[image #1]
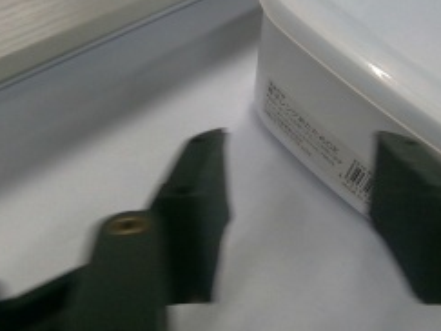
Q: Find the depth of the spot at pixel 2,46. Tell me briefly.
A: About 16.7 centimetres.
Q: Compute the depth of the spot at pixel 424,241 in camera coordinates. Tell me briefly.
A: Close to 7.6 centimetres.
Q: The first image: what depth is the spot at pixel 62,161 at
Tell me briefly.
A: It's 15.7 centimetres away.
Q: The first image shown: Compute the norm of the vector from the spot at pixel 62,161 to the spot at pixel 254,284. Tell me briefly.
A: About 8.5 centimetres.
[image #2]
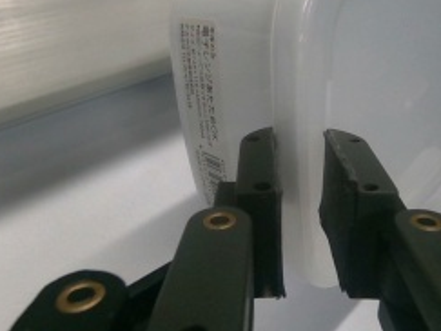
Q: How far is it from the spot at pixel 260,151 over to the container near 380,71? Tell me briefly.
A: About 7.0 centimetres.
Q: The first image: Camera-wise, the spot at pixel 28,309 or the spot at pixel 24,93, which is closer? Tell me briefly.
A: The closer one is the spot at pixel 28,309.
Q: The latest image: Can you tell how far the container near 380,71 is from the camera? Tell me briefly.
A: Roughly 13.6 centimetres.
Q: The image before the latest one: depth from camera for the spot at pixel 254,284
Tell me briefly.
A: Approximately 13.2 centimetres.
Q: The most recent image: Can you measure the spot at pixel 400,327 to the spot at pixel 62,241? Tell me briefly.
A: Estimated: 14.8 centimetres.
